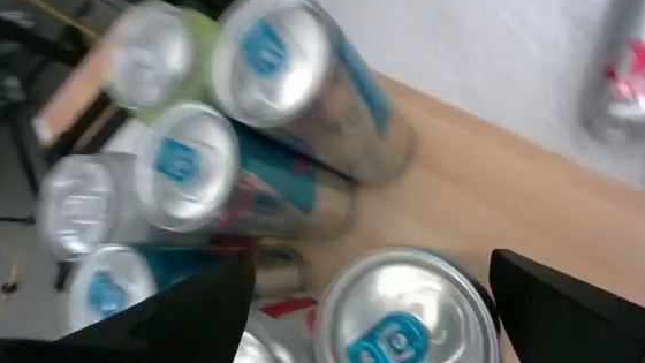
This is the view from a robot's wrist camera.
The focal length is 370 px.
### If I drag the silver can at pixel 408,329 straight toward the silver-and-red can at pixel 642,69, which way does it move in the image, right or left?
right

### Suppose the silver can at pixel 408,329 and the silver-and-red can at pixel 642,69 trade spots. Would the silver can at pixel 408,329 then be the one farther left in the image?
no

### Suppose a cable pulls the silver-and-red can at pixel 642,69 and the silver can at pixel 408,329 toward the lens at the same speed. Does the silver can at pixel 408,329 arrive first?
yes

